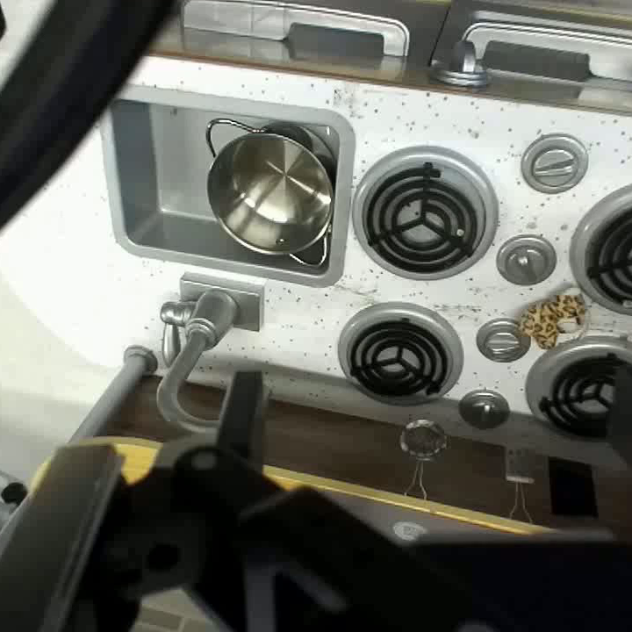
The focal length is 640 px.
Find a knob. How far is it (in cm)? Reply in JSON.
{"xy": [504, 339], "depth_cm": 66.0}
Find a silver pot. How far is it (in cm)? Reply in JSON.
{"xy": [270, 192], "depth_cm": 63.9}
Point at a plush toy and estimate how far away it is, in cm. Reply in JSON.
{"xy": [554, 319], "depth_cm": 61.4}
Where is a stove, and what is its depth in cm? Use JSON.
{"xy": [482, 294], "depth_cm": 63.8}
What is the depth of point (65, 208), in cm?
69.9
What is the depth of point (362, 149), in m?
0.582
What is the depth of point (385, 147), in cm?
57.6
